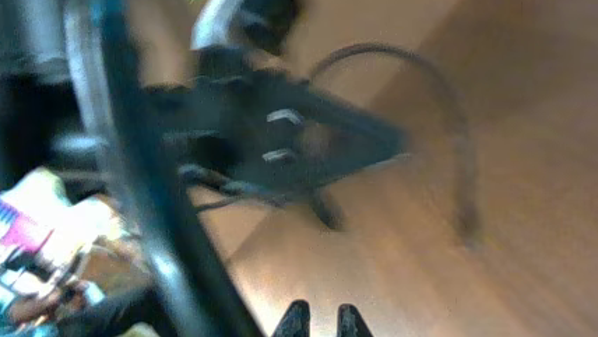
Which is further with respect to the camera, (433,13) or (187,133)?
(433,13)

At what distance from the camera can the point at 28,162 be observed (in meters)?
0.249

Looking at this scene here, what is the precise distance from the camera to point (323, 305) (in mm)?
595

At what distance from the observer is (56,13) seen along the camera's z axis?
0.226 metres

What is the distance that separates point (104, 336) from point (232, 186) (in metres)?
1.742

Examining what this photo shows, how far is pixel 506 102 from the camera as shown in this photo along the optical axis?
0.549m

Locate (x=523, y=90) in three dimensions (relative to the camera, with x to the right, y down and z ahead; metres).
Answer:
(0.275, -0.096, 0.536)

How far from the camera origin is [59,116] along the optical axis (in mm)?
248

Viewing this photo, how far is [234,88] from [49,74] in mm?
95

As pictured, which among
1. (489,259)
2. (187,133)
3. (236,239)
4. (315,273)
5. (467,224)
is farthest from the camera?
(236,239)

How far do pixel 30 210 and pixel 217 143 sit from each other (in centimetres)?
252.7

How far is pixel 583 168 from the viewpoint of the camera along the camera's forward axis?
1.336ft

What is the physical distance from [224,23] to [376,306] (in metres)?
0.380

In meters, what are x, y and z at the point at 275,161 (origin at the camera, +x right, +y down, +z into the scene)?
(-0.011, -0.003, 0.228)

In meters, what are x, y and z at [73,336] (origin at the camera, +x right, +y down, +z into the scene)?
(-0.799, 0.597, 1.661)

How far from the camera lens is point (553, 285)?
36.4 centimetres

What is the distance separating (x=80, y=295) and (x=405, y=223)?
194.6cm

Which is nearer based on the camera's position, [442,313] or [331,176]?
[331,176]

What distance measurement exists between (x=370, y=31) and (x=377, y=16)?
0.095ft

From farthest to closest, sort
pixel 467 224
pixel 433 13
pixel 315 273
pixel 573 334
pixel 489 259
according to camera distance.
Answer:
pixel 433 13, pixel 315 273, pixel 467 224, pixel 489 259, pixel 573 334

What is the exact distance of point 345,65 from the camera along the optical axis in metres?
0.825

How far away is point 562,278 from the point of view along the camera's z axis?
0.362 metres

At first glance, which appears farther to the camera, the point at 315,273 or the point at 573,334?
the point at 315,273
